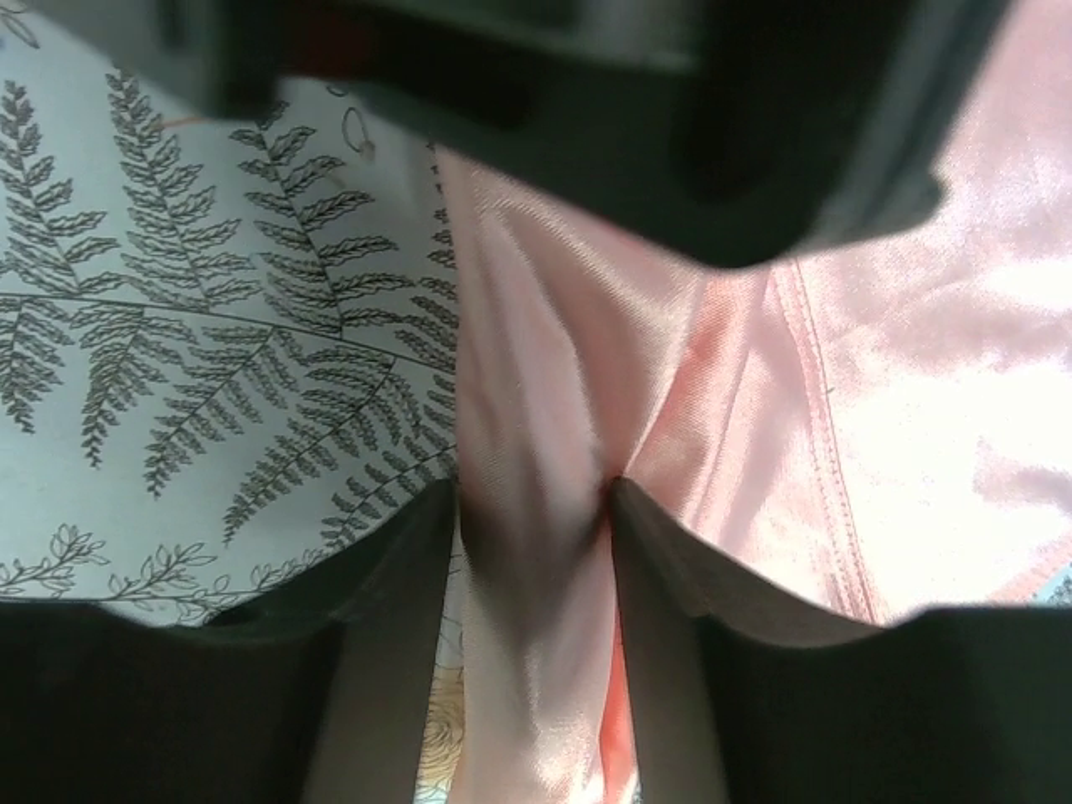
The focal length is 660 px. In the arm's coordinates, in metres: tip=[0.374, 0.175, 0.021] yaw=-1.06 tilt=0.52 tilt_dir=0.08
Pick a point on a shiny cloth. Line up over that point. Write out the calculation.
Shiny cloth: pixel (846, 414)
Spot straight below the gripper: (530, 494)
Error right in the picture: about 0.084 m
Error up in the picture: about 0.009 m
Picture right, in the arm's axes = (cos(yaw), sin(yaw)) = (cos(-1.06), sin(-1.06)) = (0.489, -0.872)
Picture up, in the arm's axes = (-sin(yaw), cos(yaw)) = (0.872, 0.489)
Move = error right * picture right + error up * picture up = 0.084 * (0.489, -0.872) + 0.009 * (0.872, 0.489) = (0.049, -0.069) m
New position = tip + move = (0.374, 0.175) + (0.049, -0.069) = (0.423, 0.106) m
Length of the move = sqrt(0.049^2 + (-0.069)^2) = 0.085 m
Already lined up (within 0.02 m)? 0.085 >= 0.02, so no
